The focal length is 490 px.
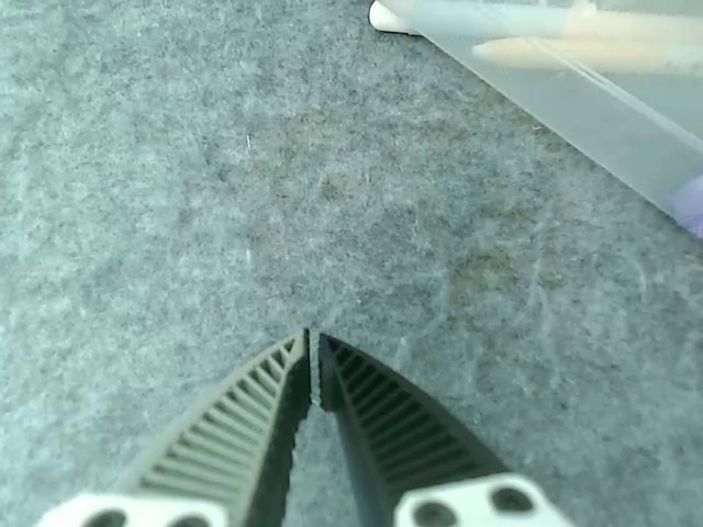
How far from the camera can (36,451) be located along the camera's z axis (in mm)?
145

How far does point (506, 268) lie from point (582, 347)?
0.03 m

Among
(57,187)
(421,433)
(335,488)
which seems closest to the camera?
(421,433)

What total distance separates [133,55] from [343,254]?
0.11 metres

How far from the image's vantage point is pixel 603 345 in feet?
0.52

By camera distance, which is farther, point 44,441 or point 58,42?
point 58,42

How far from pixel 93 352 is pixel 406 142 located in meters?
0.12

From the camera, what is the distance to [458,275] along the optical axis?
0.534ft

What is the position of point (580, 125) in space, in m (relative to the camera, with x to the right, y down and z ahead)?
(0.083, -0.050, 0.180)

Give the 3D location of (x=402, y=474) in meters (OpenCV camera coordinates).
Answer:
(0.009, 0.035, 0.083)

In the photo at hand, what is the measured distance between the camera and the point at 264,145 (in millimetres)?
175

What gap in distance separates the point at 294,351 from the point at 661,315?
0.392 ft

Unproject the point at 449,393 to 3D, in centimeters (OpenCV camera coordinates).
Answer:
(3.1, 4.0, 15.2)

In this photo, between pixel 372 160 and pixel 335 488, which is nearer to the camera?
pixel 335 488

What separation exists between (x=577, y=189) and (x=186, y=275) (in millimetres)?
136

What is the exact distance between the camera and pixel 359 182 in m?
0.17

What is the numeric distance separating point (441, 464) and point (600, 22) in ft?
0.58

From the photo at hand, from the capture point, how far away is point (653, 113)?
182 mm

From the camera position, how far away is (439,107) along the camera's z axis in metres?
0.18

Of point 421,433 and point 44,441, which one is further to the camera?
point 44,441

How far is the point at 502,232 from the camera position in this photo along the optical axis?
167 millimetres

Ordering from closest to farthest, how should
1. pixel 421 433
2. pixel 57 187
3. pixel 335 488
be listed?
pixel 421 433 → pixel 335 488 → pixel 57 187

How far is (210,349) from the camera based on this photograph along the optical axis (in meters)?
0.15
